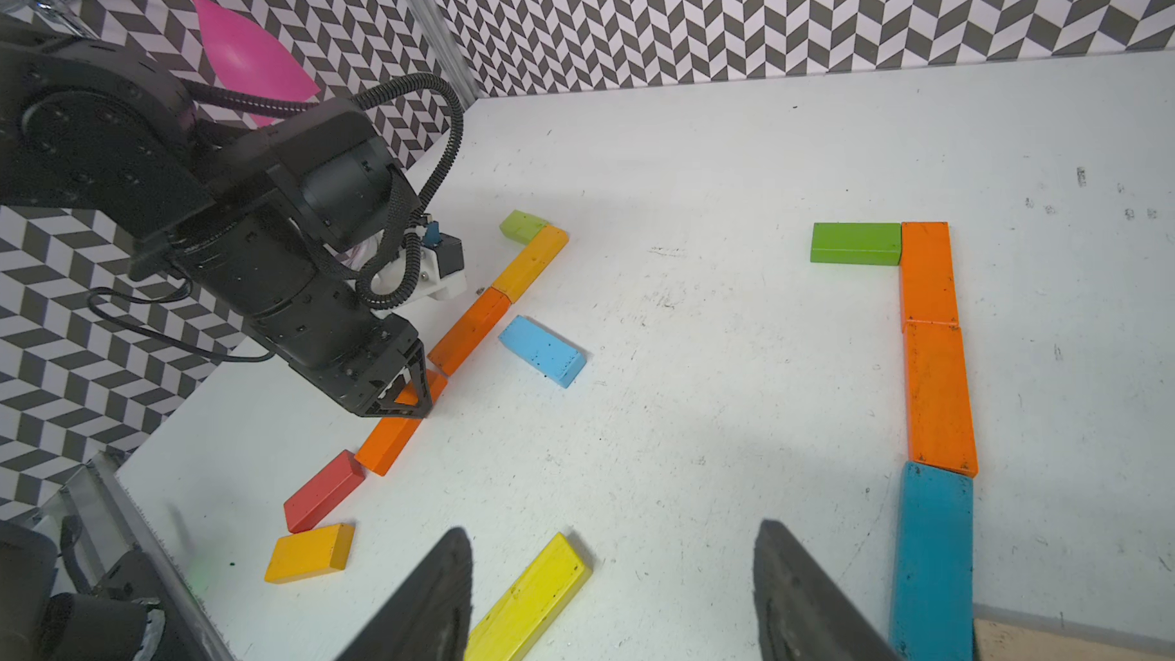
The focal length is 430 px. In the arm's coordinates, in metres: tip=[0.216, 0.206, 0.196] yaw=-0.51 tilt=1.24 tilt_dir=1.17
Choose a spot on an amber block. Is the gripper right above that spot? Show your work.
Amber block: pixel (533, 262)
Where the gripper would land: (705, 658)
Error right in the picture ≈ -0.113 m
Error up in the picture ≈ 0.300 m
Picture right, in the arm's axes = (cos(yaw), sin(yaw)) = (cos(-0.51), sin(-0.51)) = (0.873, -0.488)
Picture up, in the arm's axes = (-sin(yaw), cos(yaw)) = (0.488, 0.873)
Move = error right * picture right + error up * picture up = -0.113 * (0.873, -0.488) + 0.300 * (0.488, 0.873) = (0.048, 0.317) m
New position = tip + move = (0.216, 0.206) + (0.048, 0.317) = (0.264, 0.523) m
Distance to move = sqrt(0.048^2 + 0.317^2) = 0.321 m
Lined up (within 0.02 m)? 0.321 >= 0.02, so no
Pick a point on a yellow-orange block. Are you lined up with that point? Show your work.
Yellow-orange block: pixel (311, 551)
Where the gripper would land: (705, 658)
Error right in the picture ≈ -0.275 m
Error up in the picture ≈ 0.064 m
Picture right, in the arm's axes = (cos(yaw), sin(yaw)) = (cos(-0.51), sin(-0.51)) = (0.873, -0.488)
Picture up, in the arm's axes = (-sin(yaw), cos(yaw)) = (0.488, 0.873)
Move = error right * picture right + error up * picture up = -0.275 * (0.873, -0.488) + 0.064 * (0.488, 0.873) = (-0.209, 0.190) m
New position = tip + move = (0.216, 0.206) + (-0.209, 0.190) = (0.007, 0.396) m
Distance to move = sqrt((-0.209)^2 + 0.190^2) = 0.282 m
Lined up (within 0.02 m)? 0.282 >= 0.02, so no
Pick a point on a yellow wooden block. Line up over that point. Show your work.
Yellow wooden block: pixel (526, 596)
Where the gripper would land: (705, 658)
Error right in the picture ≈ -0.097 m
Error up in the picture ≈ 0.028 m
Picture right, in the arm's axes = (cos(yaw), sin(yaw)) = (cos(-0.51), sin(-0.51)) = (0.873, -0.488)
Picture up, in the arm's axes = (-sin(yaw), cos(yaw)) = (0.488, 0.873)
Move = error right * picture right + error up * picture up = -0.097 * (0.873, -0.488) + 0.028 * (0.488, 0.873) = (-0.071, 0.072) m
New position = tip + move = (0.216, 0.206) + (-0.071, 0.072) = (0.145, 0.278) m
Distance to move = sqrt((-0.071)^2 + 0.072^2) = 0.101 m
Lined up already (within 0.02 m)? 0.101 >= 0.02, so no
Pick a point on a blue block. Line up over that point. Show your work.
Blue block: pixel (932, 561)
Where the gripper would land: (705, 658)
Error right in the picture ≈ 0.114 m
Error up in the picture ≈ 0.030 m
Picture right, in the arm's axes = (cos(yaw), sin(yaw)) = (cos(-0.51), sin(-0.51)) = (0.873, -0.488)
Picture up, in the arm's axes = (-sin(yaw), cos(yaw)) = (0.488, 0.873)
Move = error right * picture right + error up * picture up = 0.114 * (0.873, -0.488) + 0.030 * (0.488, 0.873) = (0.114, -0.029) m
New position = tip + move = (0.216, 0.206) + (0.114, -0.029) = (0.330, 0.177) m
Distance to move = sqrt(0.114^2 + (-0.029)^2) = 0.118 m
Lined up already (within 0.02 m)? 0.118 >= 0.02, so no
